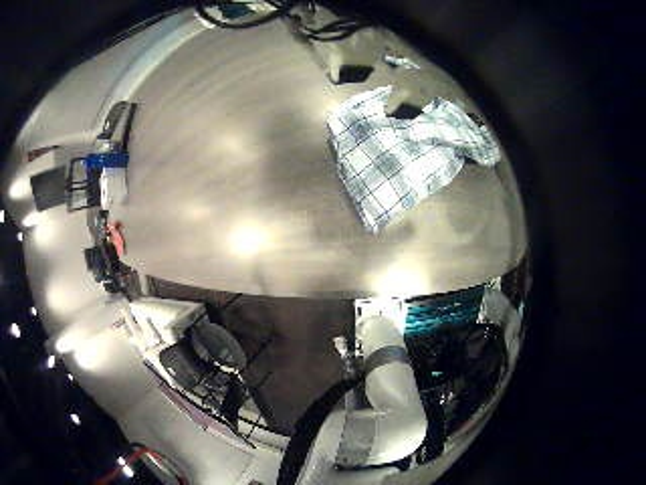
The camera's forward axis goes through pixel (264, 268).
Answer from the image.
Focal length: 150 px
Operator: quick q: point (324, 391) farther from cam than the table seen at (223, 182)? Answer yes or no.
Robot: yes
Operator: Relative to the camera, is point (144, 213) farther off than point (374, 338)? Answer yes or no.
Robot: yes
Operator: Which has the larger distance to the camera, point (370, 389) or point (188, 277)?
Robot: point (188, 277)
Operator: Is point (370, 279) nearer than 9 cm to the camera or not? Answer yes or no.
Robot: no
